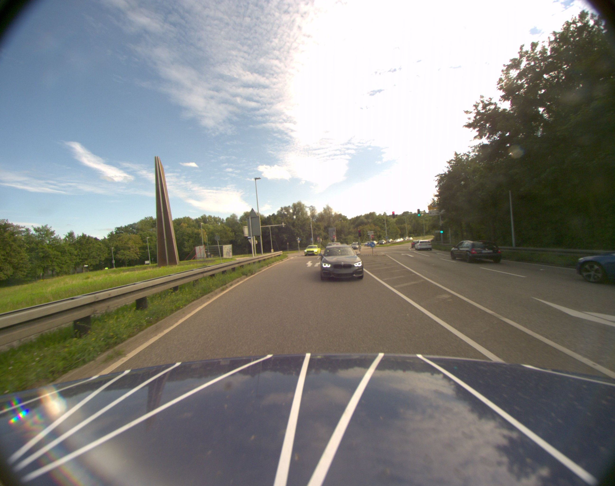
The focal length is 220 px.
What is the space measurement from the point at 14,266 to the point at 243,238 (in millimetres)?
46944

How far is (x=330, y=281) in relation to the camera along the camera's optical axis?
30.8 feet

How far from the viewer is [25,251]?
43.0m

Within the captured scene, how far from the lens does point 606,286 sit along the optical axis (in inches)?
248

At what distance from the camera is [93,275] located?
19.3 meters

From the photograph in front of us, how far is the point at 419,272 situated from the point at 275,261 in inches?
449

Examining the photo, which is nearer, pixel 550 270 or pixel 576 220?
pixel 550 270

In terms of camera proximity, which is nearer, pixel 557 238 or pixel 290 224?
pixel 557 238

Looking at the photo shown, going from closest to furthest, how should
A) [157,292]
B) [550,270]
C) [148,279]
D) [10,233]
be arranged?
[157,292] → [550,270] → [148,279] → [10,233]

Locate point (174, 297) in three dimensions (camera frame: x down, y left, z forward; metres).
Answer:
(1.45, 3.72, 5.97)

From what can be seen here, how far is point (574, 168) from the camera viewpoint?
10.1 meters

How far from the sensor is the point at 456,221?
32.9 metres

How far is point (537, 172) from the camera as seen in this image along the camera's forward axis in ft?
39.1

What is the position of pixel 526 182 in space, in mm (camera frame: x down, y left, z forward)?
(-3642, -12568, 12436)

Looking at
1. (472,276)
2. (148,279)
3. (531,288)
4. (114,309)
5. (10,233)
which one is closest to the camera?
(114,309)

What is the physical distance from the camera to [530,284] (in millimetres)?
7352

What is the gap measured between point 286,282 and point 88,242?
87121mm

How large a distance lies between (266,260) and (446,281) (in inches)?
564

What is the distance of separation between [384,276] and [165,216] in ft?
79.3

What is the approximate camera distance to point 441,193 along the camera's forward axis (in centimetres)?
2566

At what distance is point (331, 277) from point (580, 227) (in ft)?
54.2

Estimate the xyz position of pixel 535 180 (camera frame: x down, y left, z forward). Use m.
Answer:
(-3.48, -12.23, 11.65)

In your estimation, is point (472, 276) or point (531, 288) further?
point (472, 276)
